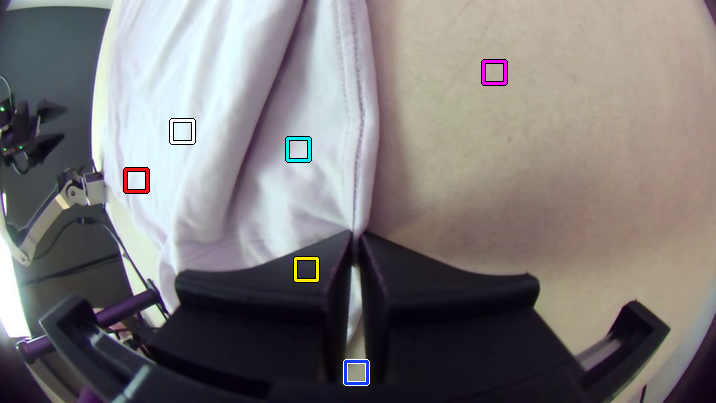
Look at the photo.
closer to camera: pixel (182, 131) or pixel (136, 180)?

pixel (182, 131)

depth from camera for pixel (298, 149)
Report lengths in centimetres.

about 11.6 cm

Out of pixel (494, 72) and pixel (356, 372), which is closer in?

pixel (494, 72)

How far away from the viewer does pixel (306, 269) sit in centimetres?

about 5.9 cm

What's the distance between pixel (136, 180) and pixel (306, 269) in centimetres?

about 31.1 cm

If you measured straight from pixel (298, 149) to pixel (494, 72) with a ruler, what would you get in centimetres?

about 9.0 cm

